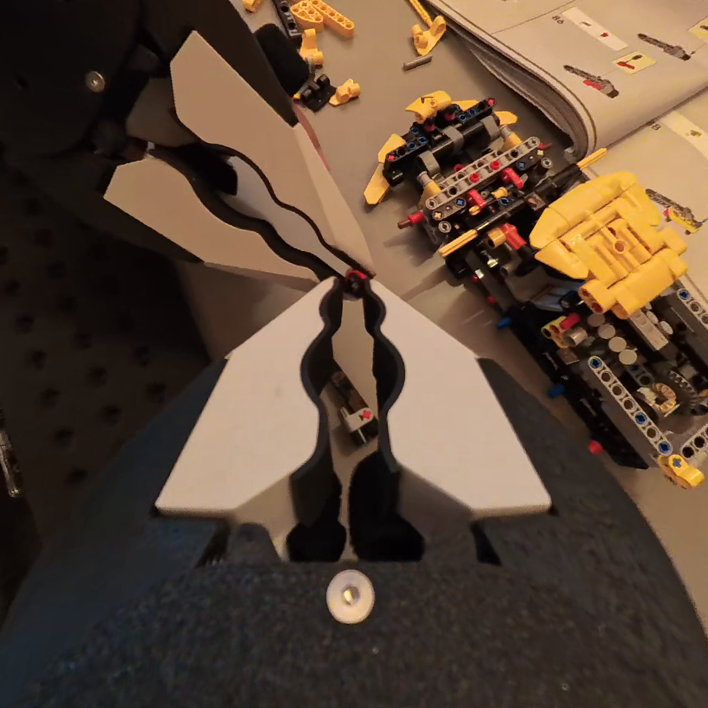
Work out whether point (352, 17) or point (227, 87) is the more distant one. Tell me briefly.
Looks like point (352, 17).
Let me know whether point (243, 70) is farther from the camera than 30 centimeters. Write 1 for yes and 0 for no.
0
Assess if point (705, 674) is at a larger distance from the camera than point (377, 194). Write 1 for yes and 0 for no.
0
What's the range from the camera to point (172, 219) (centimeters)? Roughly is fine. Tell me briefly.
Around 14 centimeters.
